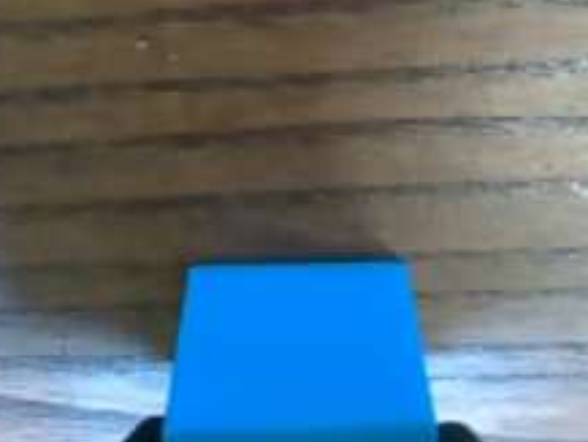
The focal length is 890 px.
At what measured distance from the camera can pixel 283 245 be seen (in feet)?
0.352

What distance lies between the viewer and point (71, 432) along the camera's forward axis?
0.400 ft

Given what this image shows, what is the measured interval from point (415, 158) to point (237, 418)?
0.121 ft

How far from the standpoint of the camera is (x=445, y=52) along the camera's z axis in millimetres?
96

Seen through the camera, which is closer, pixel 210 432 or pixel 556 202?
pixel 210 432

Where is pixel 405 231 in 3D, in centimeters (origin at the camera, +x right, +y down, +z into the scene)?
(1.3, 0.1, 10.7)

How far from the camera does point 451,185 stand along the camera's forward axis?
0.104 meters

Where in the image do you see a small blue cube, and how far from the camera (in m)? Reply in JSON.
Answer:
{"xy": [299, 394], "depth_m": 0.088}

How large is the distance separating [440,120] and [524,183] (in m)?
0.013

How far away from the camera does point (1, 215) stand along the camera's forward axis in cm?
10.5

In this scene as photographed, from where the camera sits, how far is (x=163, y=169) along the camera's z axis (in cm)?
10.2

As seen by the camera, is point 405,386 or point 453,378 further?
point 453,378

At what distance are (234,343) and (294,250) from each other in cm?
1.7

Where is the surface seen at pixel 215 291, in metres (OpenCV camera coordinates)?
(-0.009, 0.008, 0.102)

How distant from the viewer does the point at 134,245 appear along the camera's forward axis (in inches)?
4.20

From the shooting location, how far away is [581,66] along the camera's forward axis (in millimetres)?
96
